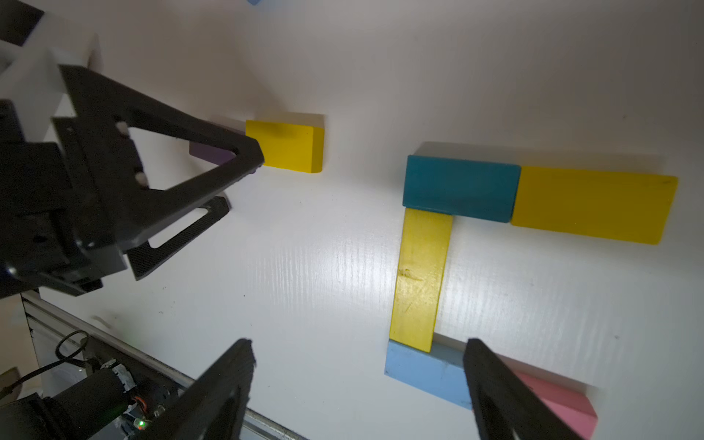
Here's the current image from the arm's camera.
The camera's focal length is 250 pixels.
> If the end effector wanted to touch the yellow bar at (292, 144), how should it shift along each of its own axes? Report lengths in m.
0.046 left, then 0.053 up, then 0.115 forward
> Should the TCP slide left or right to align with the light blue block at (433, 371)?
right
> In image terms, is the yellow block at (426, 226) left of the end effector? Write 1 for yes and 0 for no.
0
> If the end effector wanted to touch the teal block at (470, 188), how should it shift along each of its own axes? Report lengths in m.
0.064 right, then 0.039 up, then 0.069 forward
> How much reach is still needed along the approach axis to get level with the yellow block at (426, 226)? Report lengths in m. Digits only.
0.074
> camera to the light blue block at (433, 371) distance pls
Report lengths in m. Digits only.
0.166
> Vertical misalignment, gripper frame, to the yellow block at (426, 226): how much and which way? Report lengths in m.
0.014 up
